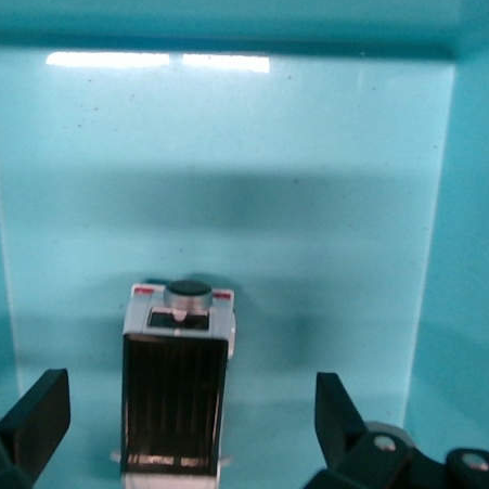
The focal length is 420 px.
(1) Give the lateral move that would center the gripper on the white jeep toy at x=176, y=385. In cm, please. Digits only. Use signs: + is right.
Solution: -0.9
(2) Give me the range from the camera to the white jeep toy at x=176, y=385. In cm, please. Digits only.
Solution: 17.2
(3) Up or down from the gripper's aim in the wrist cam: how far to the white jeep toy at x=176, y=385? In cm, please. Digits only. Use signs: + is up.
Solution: -0.5
